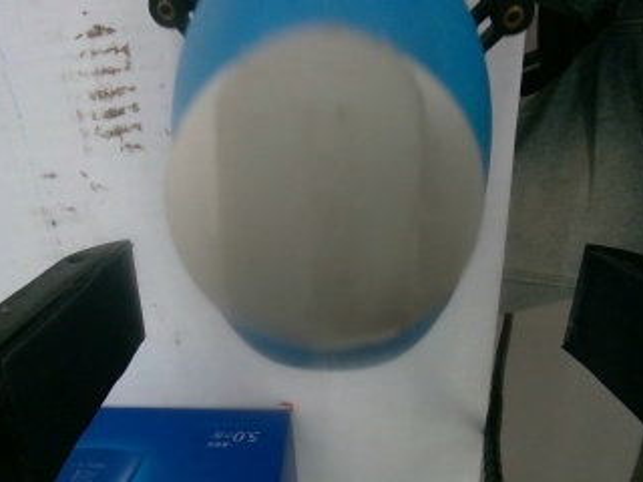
[request] Is it point (x=515, y=372) or the blue box at (x=183, y=446) that's farther from the camera? Answer in a sentence.
[reply] It's point (x=515, y=372).
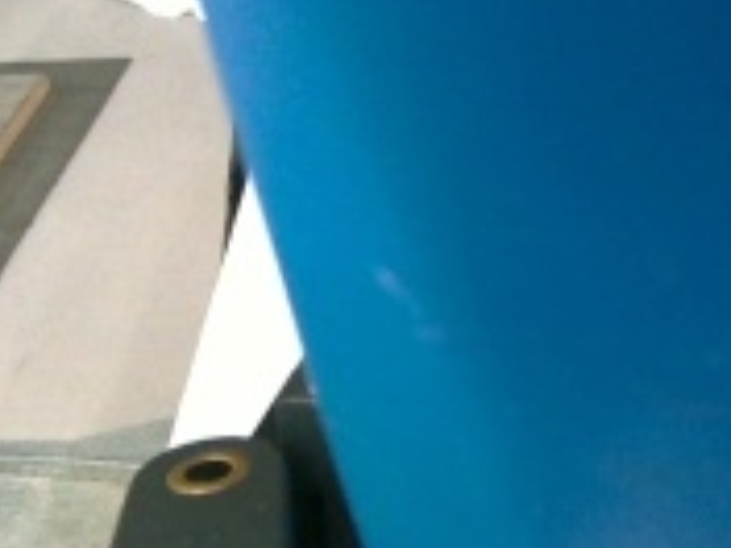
[request] Is it point (x=184, y=462) or point (x=417, y=475) that's farther from the camera? Answer in a sentence.
[reply] It's point (x=184, y=462).
